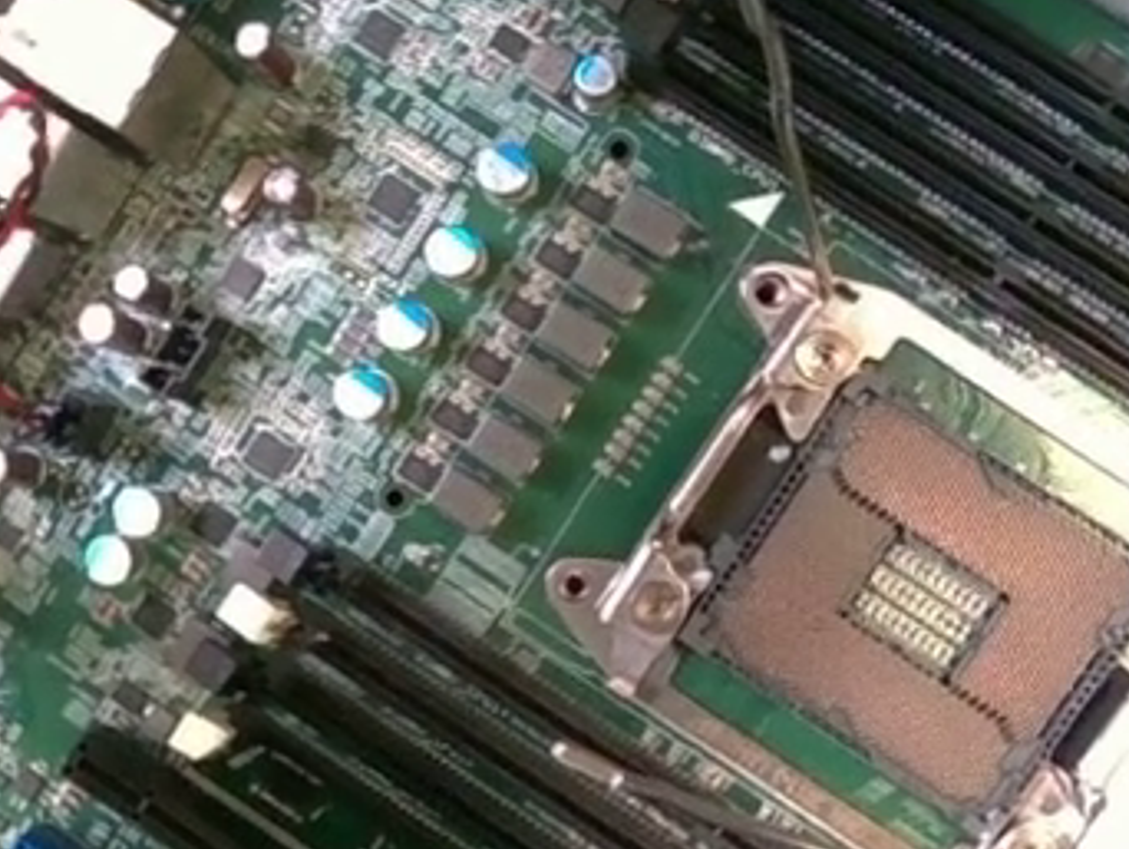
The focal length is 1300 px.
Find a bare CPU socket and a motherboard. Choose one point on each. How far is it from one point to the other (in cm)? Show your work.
Bare CPU socket: pixel (916, 583), depth: about 20.8 cm
Motherboard: pixel (457, 371), depth: about 21.2 cm
Difference across the image: about 8.1 cm
Depth difference = 21.2 - 20.8 = 0.4 cm
Total distance = sqrt(difference across the image^2 + depth difference^2) = sqrt(8.1^2 + 0.4^2) = 8.1 cm
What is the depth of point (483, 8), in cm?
20.9
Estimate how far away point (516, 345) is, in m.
0.210
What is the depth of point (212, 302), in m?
0.216
